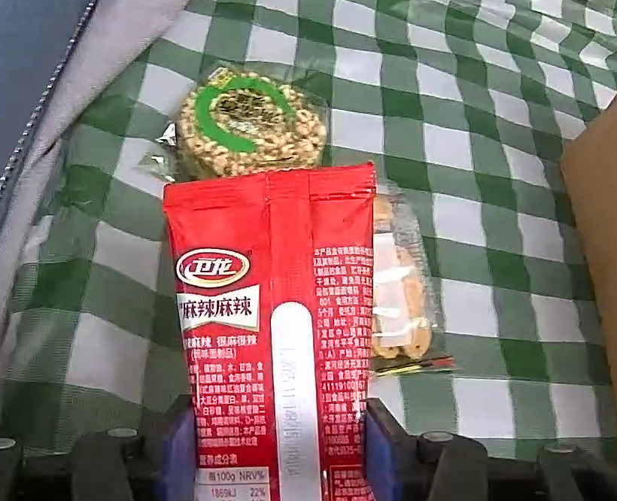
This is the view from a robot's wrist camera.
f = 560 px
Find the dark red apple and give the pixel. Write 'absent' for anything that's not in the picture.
absent
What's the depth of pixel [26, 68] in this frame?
approximately 233 millimetres
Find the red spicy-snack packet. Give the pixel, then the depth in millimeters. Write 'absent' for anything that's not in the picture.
[273, 345], 138 millimetres
